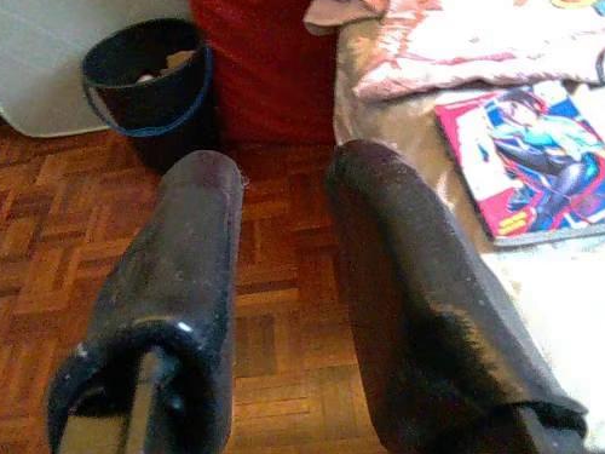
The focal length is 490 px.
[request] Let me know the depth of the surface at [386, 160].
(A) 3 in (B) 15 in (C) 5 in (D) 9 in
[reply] A
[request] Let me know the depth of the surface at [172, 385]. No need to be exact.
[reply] 3 in
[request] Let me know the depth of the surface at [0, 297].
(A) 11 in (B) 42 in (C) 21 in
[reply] B
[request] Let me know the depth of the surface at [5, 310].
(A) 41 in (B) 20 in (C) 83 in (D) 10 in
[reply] A
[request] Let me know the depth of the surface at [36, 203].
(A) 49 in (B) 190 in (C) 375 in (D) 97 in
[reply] A
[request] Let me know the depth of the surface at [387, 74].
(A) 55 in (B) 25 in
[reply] B
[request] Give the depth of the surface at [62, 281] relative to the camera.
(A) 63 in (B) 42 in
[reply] B
